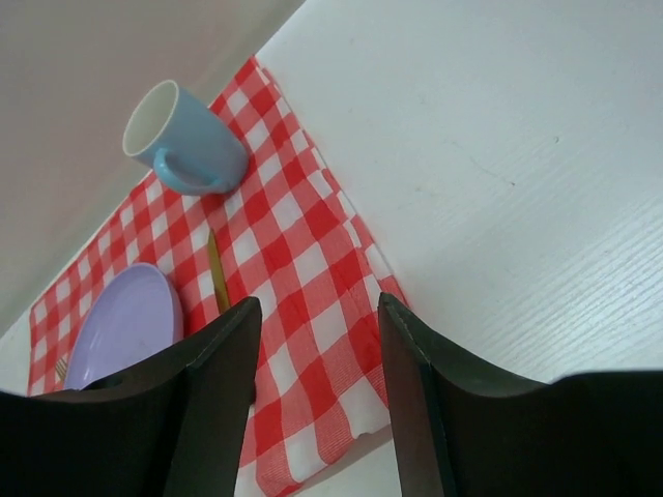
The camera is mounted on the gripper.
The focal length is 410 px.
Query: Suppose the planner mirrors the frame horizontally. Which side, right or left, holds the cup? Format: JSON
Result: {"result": "right"}
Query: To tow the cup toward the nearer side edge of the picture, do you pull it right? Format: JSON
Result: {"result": "no"}
